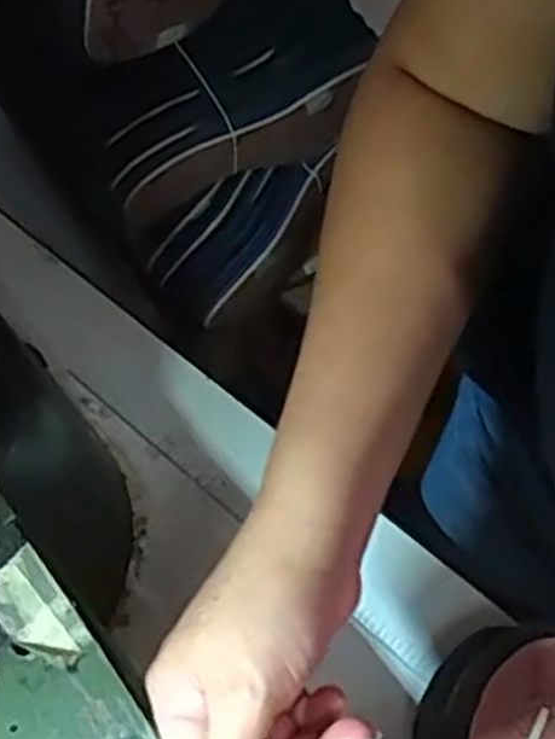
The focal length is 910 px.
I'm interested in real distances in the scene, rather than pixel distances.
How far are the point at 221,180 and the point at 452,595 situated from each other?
0.356 metres

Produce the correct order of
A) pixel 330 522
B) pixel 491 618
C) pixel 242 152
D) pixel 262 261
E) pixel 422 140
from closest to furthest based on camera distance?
pixel 330 522 < pixel 422 140 < pixel 491 618 < pixel 242 152 < pixel 262 261

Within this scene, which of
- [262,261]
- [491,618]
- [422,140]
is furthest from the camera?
[262,261]

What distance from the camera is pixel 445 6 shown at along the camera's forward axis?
1.205 feet

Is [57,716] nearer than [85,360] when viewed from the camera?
Yes

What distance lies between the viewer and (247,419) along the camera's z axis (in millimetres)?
626

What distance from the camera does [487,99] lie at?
0.381 m

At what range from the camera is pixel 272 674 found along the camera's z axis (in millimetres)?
321

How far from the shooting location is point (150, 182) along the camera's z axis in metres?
0.653

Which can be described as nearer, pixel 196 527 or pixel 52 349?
pixel 196 527

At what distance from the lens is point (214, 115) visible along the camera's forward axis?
64.5cm

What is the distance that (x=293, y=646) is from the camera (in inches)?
12.80

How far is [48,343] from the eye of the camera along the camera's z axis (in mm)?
680

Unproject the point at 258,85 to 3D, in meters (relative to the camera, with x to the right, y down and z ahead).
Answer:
(-0.014, -0.203, 0.649)

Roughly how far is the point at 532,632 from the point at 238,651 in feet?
0.759

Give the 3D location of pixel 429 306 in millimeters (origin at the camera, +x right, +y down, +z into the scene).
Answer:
(64, -27, 380)

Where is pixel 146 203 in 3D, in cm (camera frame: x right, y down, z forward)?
(-9.5, -12.2, 66.8)

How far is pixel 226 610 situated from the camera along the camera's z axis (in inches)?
13.04

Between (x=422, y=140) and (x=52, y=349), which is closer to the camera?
(x=422, y=140)

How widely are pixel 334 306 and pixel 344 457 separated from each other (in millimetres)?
64

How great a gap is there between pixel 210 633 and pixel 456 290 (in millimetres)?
175

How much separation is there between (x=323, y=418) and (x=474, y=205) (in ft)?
0.387

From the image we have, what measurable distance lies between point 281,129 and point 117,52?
0.133 metres
